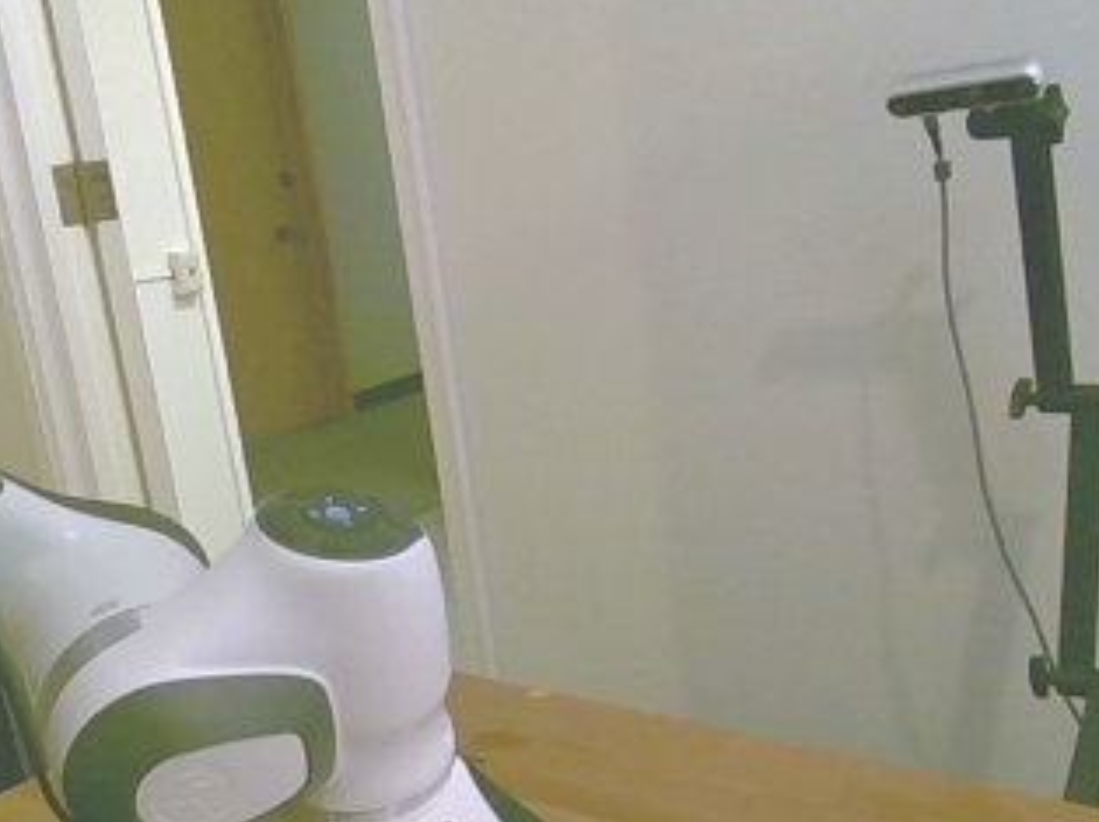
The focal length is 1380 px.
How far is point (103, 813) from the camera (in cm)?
54.2
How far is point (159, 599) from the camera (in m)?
0.585
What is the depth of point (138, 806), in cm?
54.0
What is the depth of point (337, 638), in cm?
56.4
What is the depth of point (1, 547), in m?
0.598
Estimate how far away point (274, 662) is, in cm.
55.7
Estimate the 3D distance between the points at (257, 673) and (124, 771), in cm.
6.3
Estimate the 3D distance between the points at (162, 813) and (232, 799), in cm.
2.8
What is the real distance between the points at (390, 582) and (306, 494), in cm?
5.9
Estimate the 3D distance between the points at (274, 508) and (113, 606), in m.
0.080
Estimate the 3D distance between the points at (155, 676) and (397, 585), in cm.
10.2
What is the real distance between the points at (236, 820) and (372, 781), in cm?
6.9
